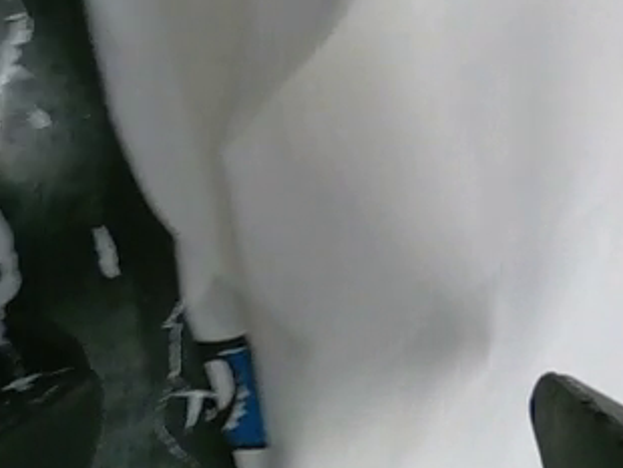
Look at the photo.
Find the distance between the spot at x=455, y=290 and the camera.
(A) 29.8 centimeters (B) 15.8 centimeters
Answer:
(B) 15.8 centimeters
What's farther from the viewpoint: the spot at x=258, y=19 or the spot at x=493, y=330?
(A) the spot at x=493, y=330 (B) the spot at x=258, y=19
Answer:
(A) the spot at x=493, y=330
distance the spot at x=455, y=290 and the spot at x=493, y=330
Answer:
1.5 centimeters.
What's the camera depth reading for the spot at x=179, y=386?
(A) 10.6 centimeters (B) 16.3 centimeters
Answer:
(B) 16.3 centimeters
